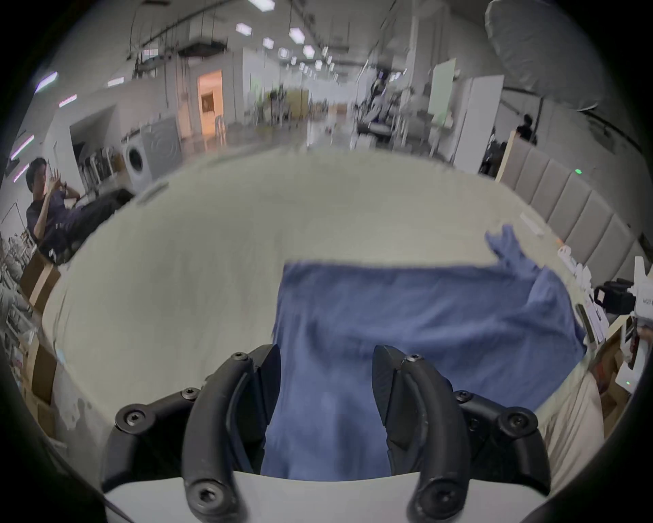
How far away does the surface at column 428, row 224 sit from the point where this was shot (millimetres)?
392 millimetres.
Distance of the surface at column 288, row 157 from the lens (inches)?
26.8 inches.
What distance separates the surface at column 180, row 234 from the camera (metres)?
0.325 metres.
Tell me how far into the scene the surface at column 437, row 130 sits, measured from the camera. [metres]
3.079 metres.
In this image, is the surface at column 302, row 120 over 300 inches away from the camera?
No.
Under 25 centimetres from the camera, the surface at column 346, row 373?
Yes.
